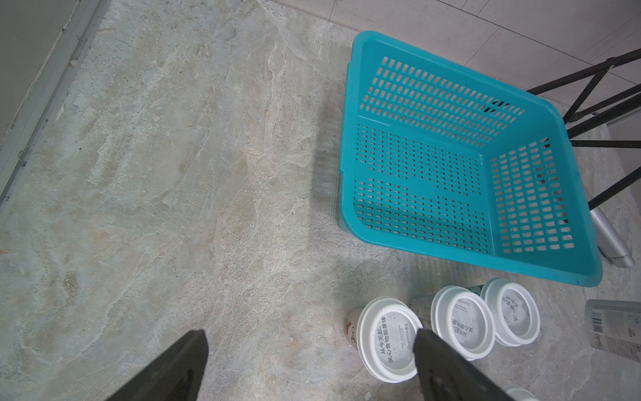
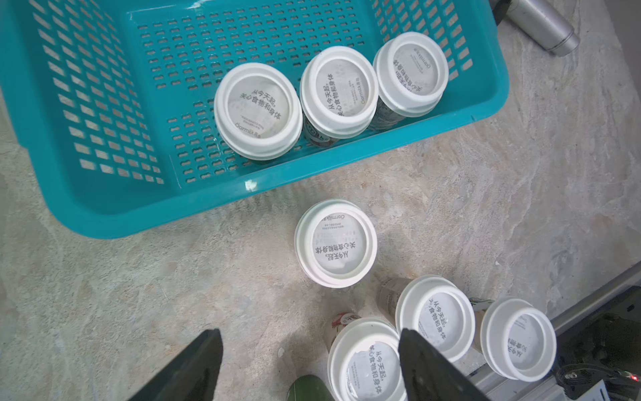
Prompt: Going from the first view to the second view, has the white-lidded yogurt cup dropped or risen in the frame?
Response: risen

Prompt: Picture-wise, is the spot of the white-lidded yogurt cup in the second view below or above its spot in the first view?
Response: above

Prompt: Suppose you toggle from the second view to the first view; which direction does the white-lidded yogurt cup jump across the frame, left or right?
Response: right

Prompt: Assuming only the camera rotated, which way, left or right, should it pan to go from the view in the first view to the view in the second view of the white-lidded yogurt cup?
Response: right

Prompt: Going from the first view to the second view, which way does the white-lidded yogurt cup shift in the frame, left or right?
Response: left

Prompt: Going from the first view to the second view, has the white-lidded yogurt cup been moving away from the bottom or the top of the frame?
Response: the bottom

